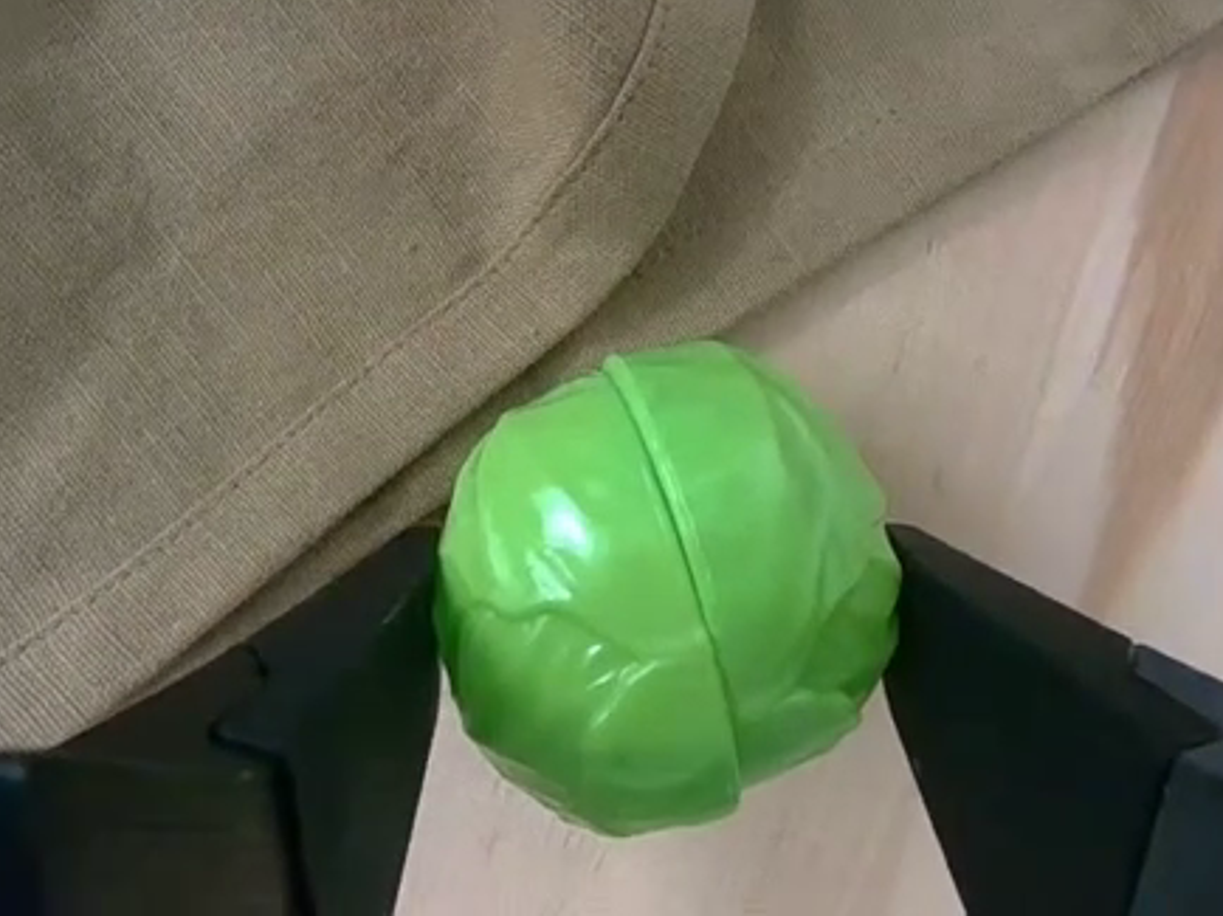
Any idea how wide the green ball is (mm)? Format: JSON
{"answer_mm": 49}
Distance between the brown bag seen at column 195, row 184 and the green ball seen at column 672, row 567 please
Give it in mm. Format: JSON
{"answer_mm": 73}
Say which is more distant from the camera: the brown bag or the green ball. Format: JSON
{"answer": "brown bag"}
